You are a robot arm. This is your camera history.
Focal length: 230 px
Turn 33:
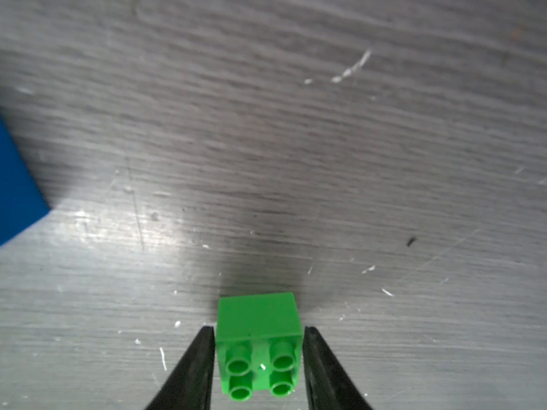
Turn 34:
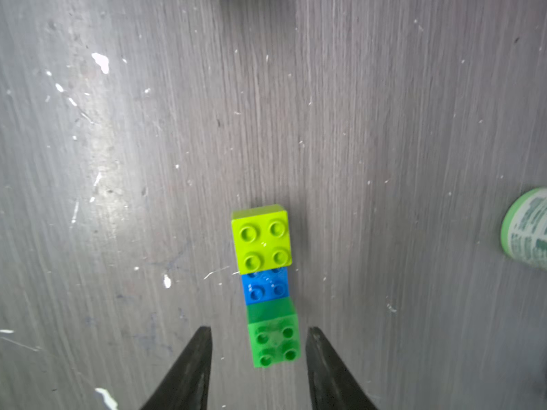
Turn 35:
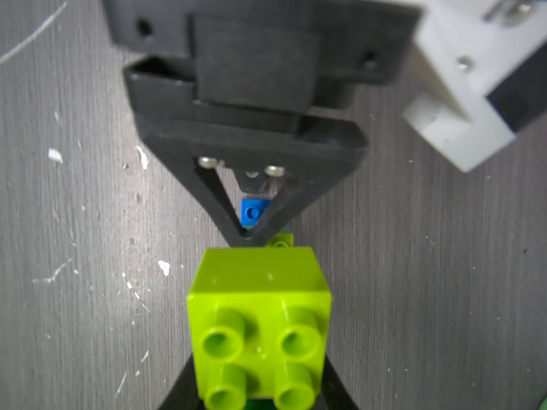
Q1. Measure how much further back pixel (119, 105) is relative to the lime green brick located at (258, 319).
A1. 10.2 cm

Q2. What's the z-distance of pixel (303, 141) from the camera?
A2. 6.2 cm

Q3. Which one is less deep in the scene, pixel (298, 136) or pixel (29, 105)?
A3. pixel (298, 136)

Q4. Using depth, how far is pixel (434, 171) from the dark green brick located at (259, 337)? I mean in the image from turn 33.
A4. 8.5 cm

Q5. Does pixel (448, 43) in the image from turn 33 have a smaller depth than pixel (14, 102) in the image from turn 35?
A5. yes

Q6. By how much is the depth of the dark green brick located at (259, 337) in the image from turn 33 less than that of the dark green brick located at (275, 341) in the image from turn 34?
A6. 5.8 cm

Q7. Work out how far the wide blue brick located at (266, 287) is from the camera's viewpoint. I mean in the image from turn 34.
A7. 15.3 cm

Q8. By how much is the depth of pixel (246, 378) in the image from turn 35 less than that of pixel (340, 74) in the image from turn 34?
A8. 9.6 cm

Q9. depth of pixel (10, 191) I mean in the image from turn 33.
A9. 6.3 cm

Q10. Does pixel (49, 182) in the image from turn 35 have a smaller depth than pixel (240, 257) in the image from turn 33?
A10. no

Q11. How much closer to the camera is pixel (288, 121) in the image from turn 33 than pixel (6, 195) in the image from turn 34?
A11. 6.9 cm

